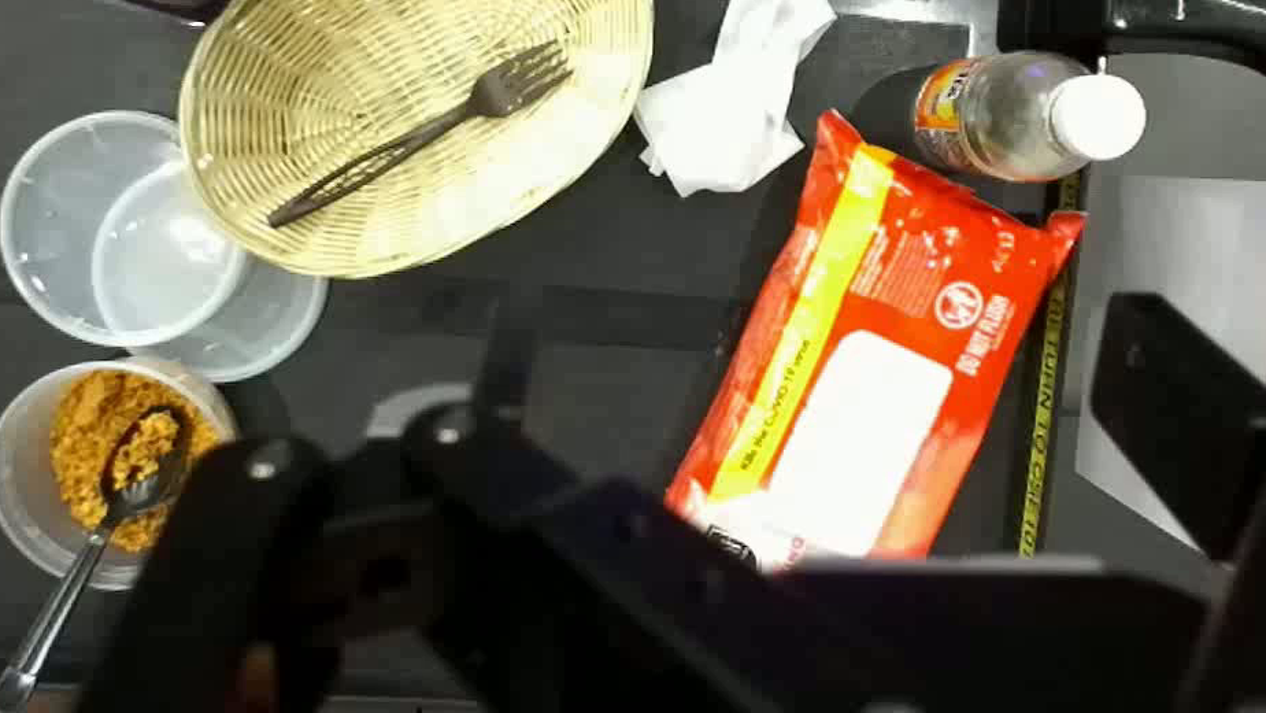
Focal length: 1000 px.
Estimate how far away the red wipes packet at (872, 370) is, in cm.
51.0
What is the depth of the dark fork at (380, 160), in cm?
49.9
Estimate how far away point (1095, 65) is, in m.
0.519
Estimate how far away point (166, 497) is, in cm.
51.1
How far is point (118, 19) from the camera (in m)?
0.513
